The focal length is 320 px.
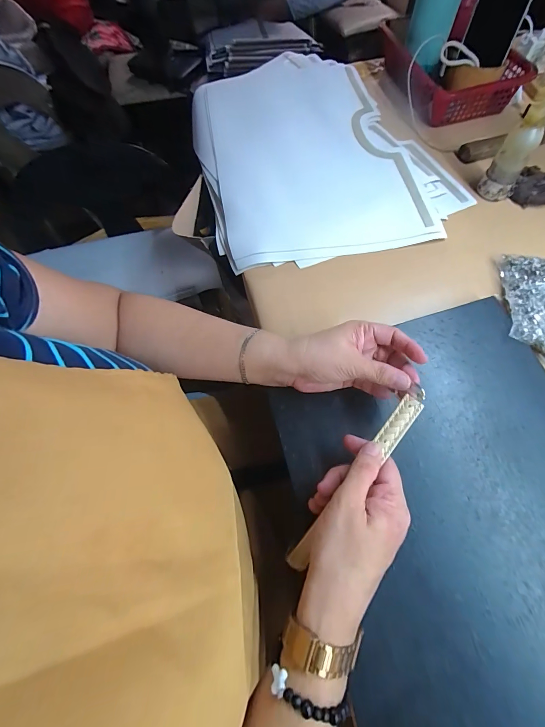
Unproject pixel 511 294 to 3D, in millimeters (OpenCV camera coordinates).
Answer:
(302, -90, 353)

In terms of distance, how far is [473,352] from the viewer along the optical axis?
0.335 metres

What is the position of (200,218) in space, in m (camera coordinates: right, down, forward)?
(-0.116, -0.255, 0.529)

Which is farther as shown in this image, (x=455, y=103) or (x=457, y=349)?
(x=455, y=103)

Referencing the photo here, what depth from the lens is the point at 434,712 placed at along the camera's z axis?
0.859 ft

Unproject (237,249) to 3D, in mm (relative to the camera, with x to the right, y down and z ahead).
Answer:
(-45, -167, 434)

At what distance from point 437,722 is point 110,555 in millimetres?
274

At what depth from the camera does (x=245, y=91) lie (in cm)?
54.3

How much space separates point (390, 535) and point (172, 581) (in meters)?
0.144

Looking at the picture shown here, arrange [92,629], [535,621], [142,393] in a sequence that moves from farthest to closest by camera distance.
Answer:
[535,621] → [142,393] → [92,629]

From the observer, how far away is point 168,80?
3.118 ft

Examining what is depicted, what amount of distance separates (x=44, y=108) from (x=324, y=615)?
4.329 ft

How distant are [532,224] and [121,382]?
1.819 ft

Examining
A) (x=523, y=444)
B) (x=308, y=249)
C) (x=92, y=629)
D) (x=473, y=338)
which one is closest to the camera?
(x=92, y=629)

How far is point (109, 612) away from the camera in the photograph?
16.7 cm

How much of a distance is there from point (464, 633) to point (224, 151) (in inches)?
25.65

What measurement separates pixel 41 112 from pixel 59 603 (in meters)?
1.264

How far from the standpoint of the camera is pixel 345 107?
1.641ft

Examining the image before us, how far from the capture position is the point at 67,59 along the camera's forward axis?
823 millimetres

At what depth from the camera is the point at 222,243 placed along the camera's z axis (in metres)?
0.451

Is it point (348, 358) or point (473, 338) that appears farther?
point (473, 338)

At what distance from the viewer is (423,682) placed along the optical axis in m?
0.268

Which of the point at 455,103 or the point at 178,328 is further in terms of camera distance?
the point at 455,103
